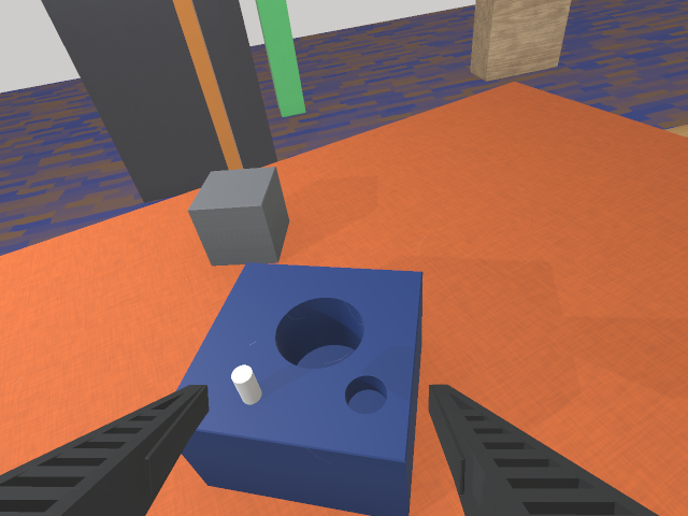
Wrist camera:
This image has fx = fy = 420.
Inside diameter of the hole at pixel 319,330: 37 mm
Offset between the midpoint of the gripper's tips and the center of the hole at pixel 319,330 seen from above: 48 mm
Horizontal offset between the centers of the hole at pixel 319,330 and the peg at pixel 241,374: 36 mm
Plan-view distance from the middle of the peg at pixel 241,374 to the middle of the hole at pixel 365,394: 41 mm
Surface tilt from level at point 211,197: 0 deg
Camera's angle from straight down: 49 deg
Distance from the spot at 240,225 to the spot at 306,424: 161 mm
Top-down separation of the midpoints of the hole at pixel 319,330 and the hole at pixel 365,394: 35 mm
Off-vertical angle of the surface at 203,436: 1 deg
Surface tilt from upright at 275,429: 90 deg
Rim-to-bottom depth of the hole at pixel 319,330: 34 mm
